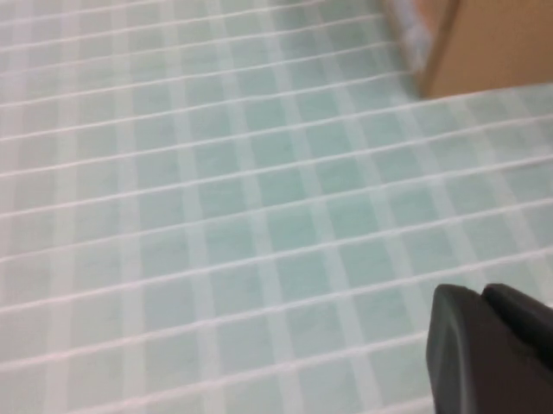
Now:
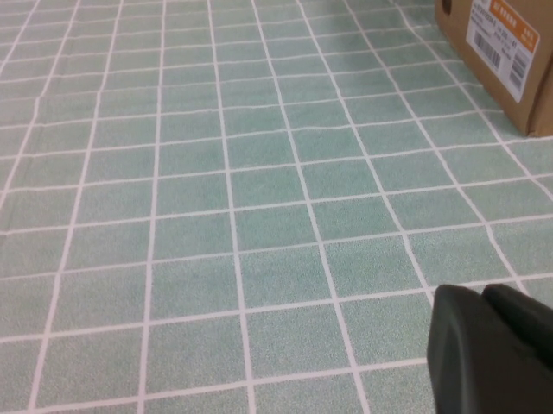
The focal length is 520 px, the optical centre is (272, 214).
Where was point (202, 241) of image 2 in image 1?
[168, 213]
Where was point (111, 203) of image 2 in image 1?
[91, 182]
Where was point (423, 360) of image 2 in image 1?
[327, 299]
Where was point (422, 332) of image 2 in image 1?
[328, 278]
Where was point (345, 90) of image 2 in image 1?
[281, 52]
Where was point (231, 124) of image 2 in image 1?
[183, 96]
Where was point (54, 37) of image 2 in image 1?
out of view
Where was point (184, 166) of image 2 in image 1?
[147, 141]
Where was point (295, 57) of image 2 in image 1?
[237, 14]
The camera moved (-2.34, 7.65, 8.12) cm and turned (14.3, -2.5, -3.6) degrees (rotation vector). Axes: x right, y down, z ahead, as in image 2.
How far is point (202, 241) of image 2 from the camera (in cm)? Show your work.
Match in image 1: (168, 213)
Lens distortion: small
Corrected for the turn = (168, 213) rotated by (-14.3, 2.5, 3.6) degrees = (185, 339)
Disparity in y = 339 - 241 = 98 px
Pixels from centre = 339 - 214 = 125 px
Depth = (focal length · move down - pixels from centre · move ahead) / disparity = (520 · 7.65 - 125 · 8.12) / 98 = (3978 - 1015) / 98 = 2963 / 98 = 30.2 cm
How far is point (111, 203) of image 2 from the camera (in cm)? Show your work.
Match in image 1: (91, 182)
Lens distortion: small
Corrected for the turn = (91, 182) rotated by (-14.3, 2.5, 3.6) degrees = (112, 302)
Disparity in y = 302 - 203 = 99 px
Pixels from centre = 302 - 214 = 88 px
Depth = (focal length · move down - pixels from centre · move ahead) / disparity = (520 · 7.65 - 88 · 8.12) / 99 = (3978 - 714.56) / 99 = 3263.44 / 99 = 33.0 cm
